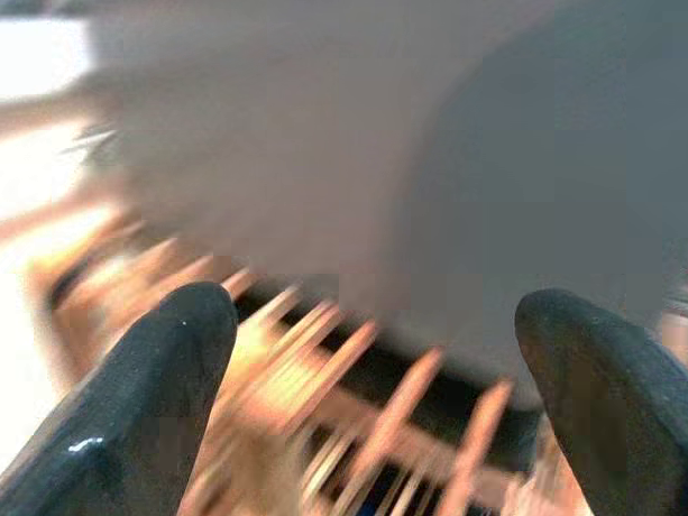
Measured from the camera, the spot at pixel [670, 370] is 0.065 m away.
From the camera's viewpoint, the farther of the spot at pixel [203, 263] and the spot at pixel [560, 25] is the spot at pixel [203, 263].
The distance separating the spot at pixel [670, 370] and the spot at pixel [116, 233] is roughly 0.452 m.
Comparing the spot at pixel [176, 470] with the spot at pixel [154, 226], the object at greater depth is the spot at pixel [154, 226].
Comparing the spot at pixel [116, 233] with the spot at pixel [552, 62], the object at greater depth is the spot at pixel [116, 233].
